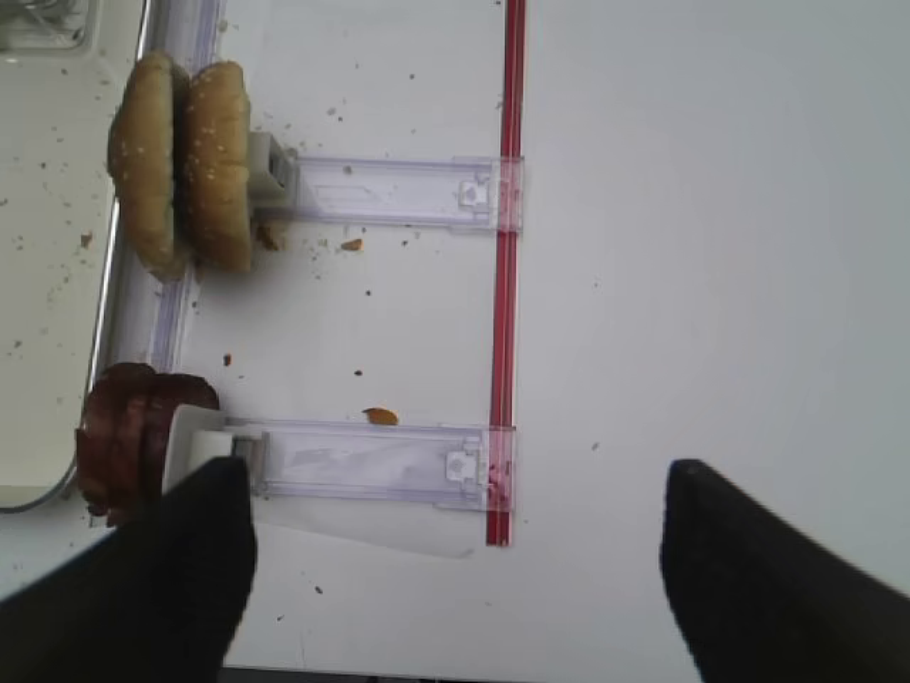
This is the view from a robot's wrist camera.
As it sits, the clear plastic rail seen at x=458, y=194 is 1.6 cm tall.
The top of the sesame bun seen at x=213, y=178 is 8.0 cm above the tabletop.
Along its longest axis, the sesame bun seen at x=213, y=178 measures 8.3 cm.
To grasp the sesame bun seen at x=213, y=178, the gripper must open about 2.6 cm.
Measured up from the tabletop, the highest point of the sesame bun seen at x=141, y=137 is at 9.5 cm.
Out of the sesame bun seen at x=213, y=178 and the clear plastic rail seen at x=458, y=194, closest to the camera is the sesame bun.
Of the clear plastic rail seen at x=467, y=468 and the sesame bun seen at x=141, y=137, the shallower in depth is the sesame bun.
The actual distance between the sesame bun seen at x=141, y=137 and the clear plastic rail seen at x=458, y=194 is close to 15.0 cm.
